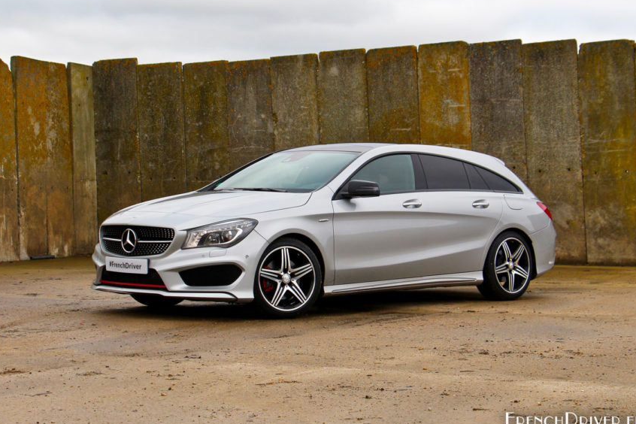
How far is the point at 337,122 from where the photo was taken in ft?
44.8

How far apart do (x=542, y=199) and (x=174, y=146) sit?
561 centimetres

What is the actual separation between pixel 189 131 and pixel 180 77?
86 cm

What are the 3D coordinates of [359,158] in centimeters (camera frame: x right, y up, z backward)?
(37, 48, -828)

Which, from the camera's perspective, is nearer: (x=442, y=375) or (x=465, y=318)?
(x=442, y=375)

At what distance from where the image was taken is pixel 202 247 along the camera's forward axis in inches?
279

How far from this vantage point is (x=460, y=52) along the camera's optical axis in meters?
13.2

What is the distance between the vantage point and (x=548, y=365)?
5435 millimetres

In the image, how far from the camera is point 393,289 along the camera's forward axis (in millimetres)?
8252

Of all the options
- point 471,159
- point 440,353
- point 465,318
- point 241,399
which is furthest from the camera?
point 471,159

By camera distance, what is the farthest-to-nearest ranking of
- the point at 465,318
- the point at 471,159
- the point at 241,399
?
the point at 471,159 → the point at 465,318 → the point at 241,399

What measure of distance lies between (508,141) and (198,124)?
15.5 ft

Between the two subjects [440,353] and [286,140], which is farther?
[286,140]

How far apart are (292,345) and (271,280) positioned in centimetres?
120

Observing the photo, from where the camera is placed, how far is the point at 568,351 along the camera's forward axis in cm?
594

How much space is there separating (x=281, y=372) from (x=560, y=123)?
8587mm

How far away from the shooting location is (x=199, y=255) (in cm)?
706

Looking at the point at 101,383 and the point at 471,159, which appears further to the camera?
the point at 471,159

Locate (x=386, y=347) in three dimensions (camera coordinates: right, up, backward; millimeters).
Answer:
(446, -890, -6105)

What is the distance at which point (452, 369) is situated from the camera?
5321mm

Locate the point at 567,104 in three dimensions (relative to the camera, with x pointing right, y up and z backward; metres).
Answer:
(3.40, 1.47, -12.72)

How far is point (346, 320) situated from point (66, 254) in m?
8.01

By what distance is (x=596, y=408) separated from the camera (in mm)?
4357
